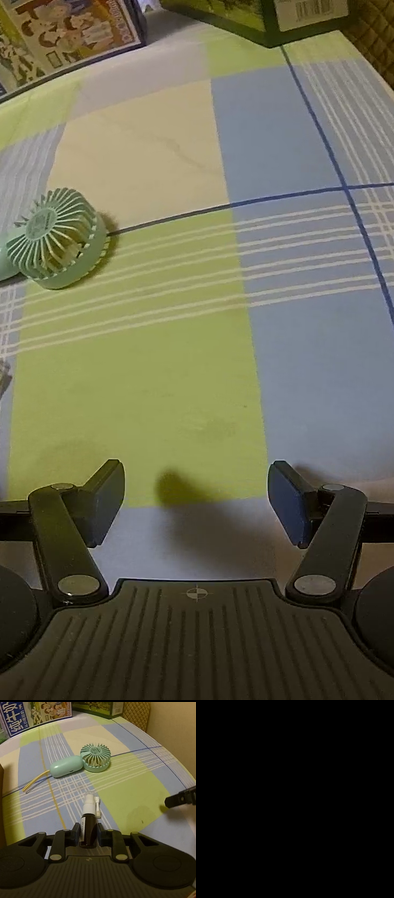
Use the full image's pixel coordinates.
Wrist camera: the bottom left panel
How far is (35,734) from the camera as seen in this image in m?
0.303

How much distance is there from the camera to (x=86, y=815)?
160 mm

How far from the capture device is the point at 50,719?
34.1 centimetres

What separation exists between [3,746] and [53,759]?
0.864 feet

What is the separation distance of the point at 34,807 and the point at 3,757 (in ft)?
0.792

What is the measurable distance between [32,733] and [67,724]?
13.6cm

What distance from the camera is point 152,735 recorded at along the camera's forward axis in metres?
0.755

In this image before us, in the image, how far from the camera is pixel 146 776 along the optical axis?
9.43 inches

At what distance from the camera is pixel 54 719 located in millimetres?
348

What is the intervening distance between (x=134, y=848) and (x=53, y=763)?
20.2 cm

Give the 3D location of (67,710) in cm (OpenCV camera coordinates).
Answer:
(-11.8, -36.9, 34.0)

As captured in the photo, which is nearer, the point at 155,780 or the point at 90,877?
the point at 90,877

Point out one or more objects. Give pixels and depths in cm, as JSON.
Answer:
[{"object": "small dark spray bottle", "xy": [88, 822], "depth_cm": 15.1}, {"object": "blue printed carton", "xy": [31, 715], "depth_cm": 28.1}, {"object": "mint handheld fan", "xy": [82, 761], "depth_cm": 21.4}]

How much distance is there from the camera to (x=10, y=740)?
293mm

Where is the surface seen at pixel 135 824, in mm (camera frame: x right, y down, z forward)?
(63, 41, 181)

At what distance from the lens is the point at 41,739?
0.939 ft

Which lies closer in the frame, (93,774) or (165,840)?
(165,840)

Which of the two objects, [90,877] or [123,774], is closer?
[90,877]
